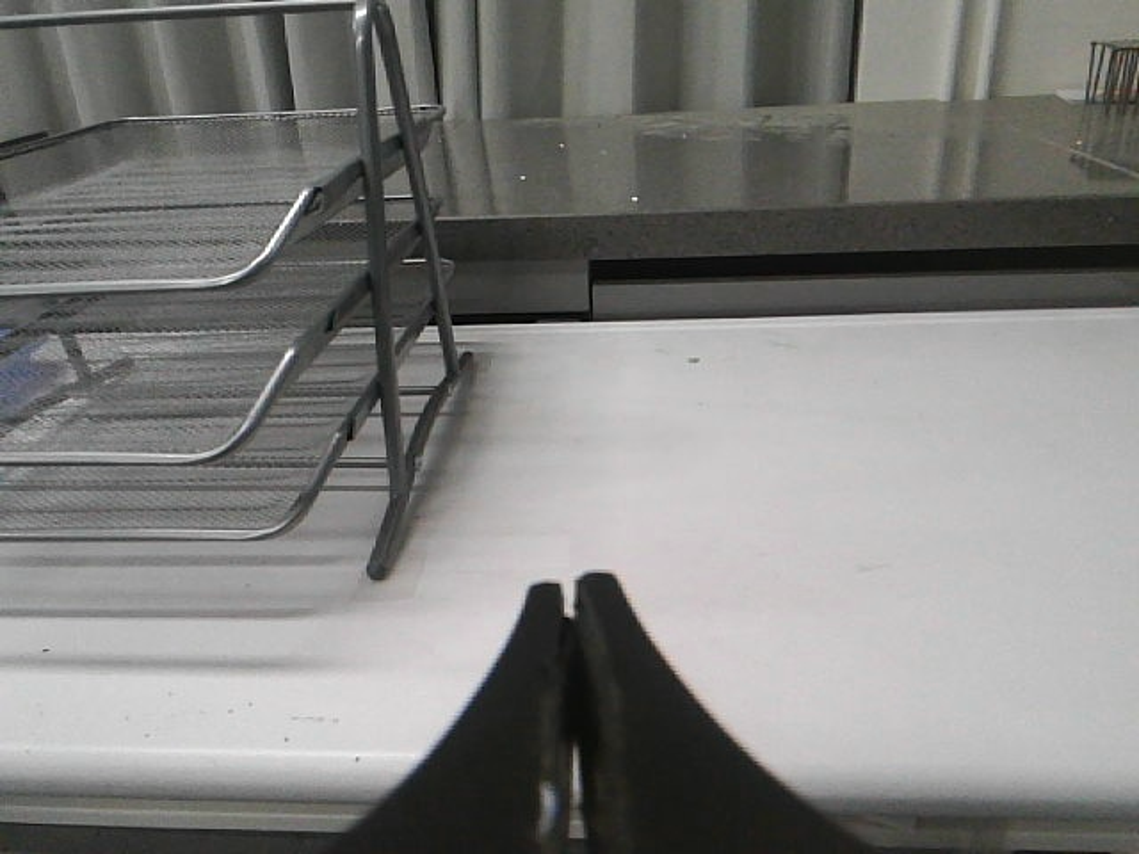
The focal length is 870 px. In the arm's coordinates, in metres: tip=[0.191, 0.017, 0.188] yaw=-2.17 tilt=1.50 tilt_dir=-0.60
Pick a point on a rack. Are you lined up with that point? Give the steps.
Rack: at (383, 358)
Going straight down, the gripper lands: below the image
Offset right in the image ≈ -0.104 m
Offset up in the image ≈ 0.342 m
Image right, in the arm's axes = (cos(yaw), sin(yaw)) = (cos(-2.17), sin(-2.17)) = (-0.564, -0.826)
Image up, in the arm's axes = (-sin(yaw), cos(yaw)) = (0.826, -0.564)
Move = offset right · image right + offset up · image up = -0.104 · (-0.564, -0.826) + 0.342 · (0.826, -0.564) = (0.341, -0.107) m
Goal = tip + move = (0.191, 0.017) + (0.341, -0.107) = (0.532, -0.090) m
Distance to move = √(0.341² + (-0.107)²) = 0.357 m
Lined up (within 0.02 m)? 0.357 ≥ 0.02, so no
